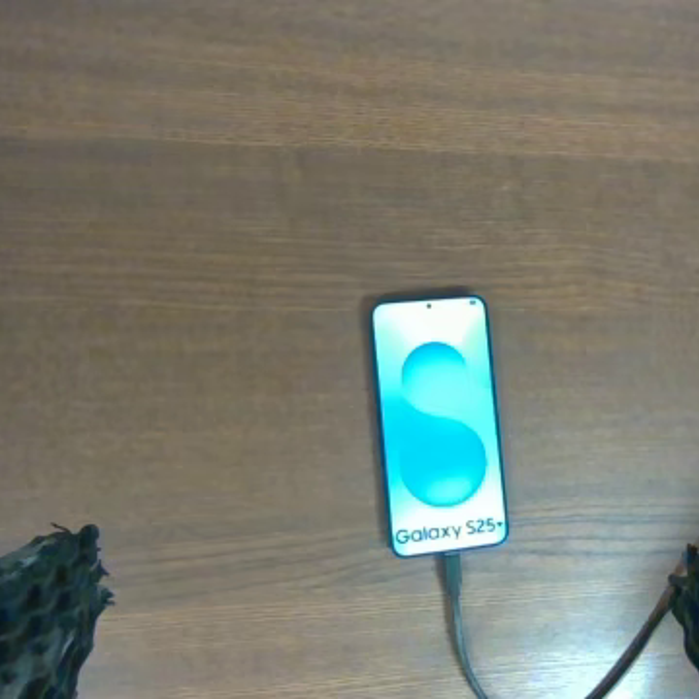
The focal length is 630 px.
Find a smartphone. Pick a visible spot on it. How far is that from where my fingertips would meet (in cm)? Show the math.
Where the fingertips would meet: pixel (394, 574), depth ~ 9.5 cm
Smartphone: pixel (441, 449), depth ~ 39.4 cm
Forward = object depth - fingertip depth = 39.4 - 9.5 = 29.9 cm
Right of the fingertips ~ 2.6 cm
Down from the fingertips ~ 2.8 cm
Total distance = sqrt(forward**2 + right**2 + down**2) = sqrt(29.9**2 + 2.6**2 + 2.8**2) = 30.1 cm
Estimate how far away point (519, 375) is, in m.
0.415
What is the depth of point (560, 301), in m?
0.424
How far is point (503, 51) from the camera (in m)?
0.430
